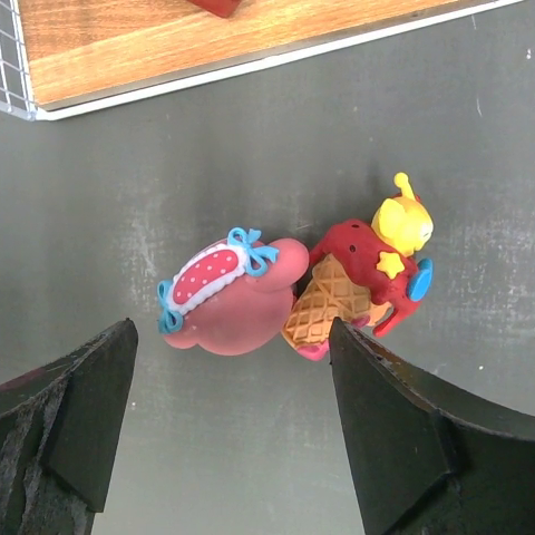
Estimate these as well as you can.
My fingers vs the pink toy at (229, 301): how far apart, left to right? Reply in plain English.
1 mm left, roughly.
